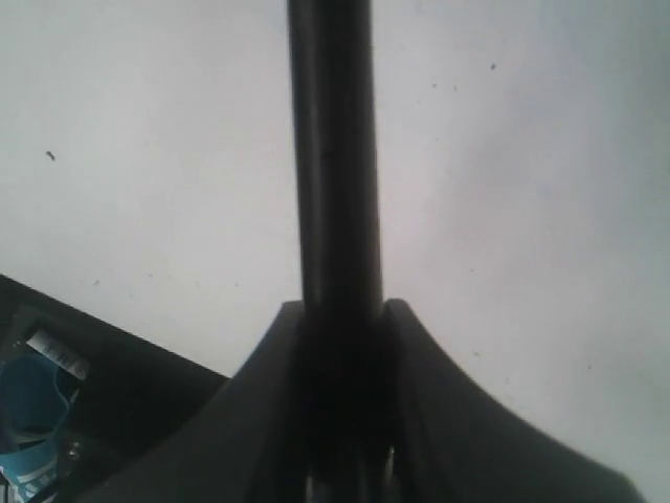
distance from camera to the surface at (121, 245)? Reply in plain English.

Estimated at 18.7 centimeters.

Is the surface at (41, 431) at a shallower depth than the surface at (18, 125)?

No.

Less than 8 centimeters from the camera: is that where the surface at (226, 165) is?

No.

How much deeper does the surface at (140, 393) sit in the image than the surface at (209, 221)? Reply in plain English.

Close to 7.7 centimeters.

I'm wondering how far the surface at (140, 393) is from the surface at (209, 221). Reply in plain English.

Best guess: 12.3 centimeters.

